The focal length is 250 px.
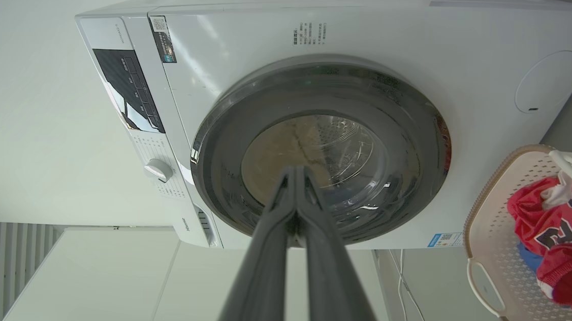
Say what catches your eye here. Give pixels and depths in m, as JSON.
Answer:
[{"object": "door", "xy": [416, 146], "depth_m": 0.423}]

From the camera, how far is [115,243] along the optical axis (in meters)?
1.412

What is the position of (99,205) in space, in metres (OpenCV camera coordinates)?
(-1.052, 0.254, 1.415)

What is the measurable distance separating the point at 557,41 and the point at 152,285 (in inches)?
62.47

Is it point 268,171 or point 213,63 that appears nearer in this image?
point 213,63

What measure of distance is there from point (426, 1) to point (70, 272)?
5.732 feet

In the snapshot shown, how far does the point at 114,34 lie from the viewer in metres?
0.365

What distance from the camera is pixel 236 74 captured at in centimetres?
39.3

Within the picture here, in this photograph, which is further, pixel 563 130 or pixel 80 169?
pixel 80 169

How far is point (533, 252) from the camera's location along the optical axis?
43.5 cm

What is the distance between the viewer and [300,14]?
33.8 centimetres

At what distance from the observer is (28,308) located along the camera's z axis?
1079 mm

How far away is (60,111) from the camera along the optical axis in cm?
104.2

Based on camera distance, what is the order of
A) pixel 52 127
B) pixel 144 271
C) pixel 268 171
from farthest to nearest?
pixel 144 271, pixel 52 127, pixel 268 171

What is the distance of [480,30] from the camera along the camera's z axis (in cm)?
34.7

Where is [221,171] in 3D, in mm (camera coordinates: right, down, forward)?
(-123, 20, 480)

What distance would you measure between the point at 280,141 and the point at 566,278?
0.507 metres

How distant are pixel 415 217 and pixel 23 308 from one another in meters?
1.650
